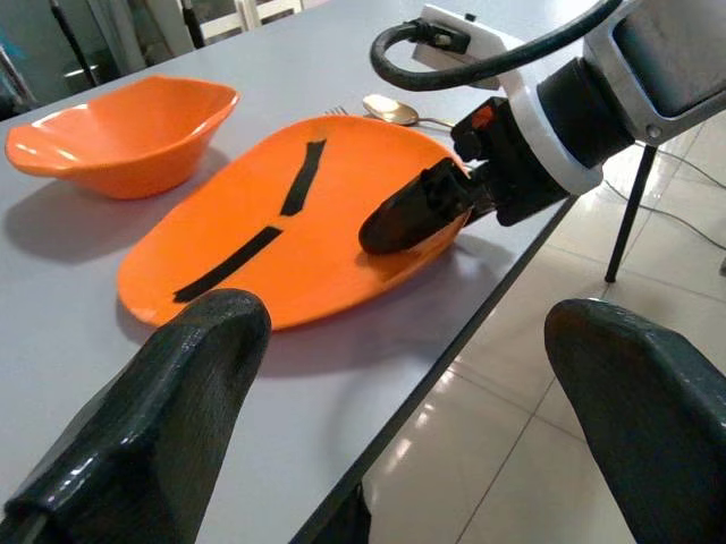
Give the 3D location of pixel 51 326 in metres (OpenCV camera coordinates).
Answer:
(-0.184, 0.032, 0.268)

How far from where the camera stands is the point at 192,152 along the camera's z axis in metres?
0.360

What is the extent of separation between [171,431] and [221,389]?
17 mm

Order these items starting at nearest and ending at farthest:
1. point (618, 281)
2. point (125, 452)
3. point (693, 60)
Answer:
point (125, 452) → point (693, 60) → point (618, 281)

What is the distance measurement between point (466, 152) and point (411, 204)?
3.8 cm

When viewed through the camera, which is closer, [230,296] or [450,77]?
[230,296]

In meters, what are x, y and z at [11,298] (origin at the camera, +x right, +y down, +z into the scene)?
(-0.228, 0.016, 0.294)

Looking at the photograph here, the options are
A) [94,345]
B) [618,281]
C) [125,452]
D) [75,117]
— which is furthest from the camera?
[618,281]

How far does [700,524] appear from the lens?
0.061 metres

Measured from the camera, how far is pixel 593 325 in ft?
0.278

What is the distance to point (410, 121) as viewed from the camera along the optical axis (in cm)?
42.0

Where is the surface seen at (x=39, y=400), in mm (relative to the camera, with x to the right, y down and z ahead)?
(-164, 64, 229)

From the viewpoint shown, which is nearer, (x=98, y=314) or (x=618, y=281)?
(x=98, y=314)

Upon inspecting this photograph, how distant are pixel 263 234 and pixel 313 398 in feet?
0.446

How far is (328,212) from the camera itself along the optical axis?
1.034 feet

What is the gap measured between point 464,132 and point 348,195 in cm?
12.0

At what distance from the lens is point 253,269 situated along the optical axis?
282 mm

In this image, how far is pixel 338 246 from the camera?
0.286m

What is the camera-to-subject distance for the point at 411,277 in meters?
0.262

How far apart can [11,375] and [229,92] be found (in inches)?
10.78

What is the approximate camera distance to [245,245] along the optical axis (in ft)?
0.991

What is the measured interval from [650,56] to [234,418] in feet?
0.610

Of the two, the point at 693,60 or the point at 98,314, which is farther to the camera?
the point at 98,314
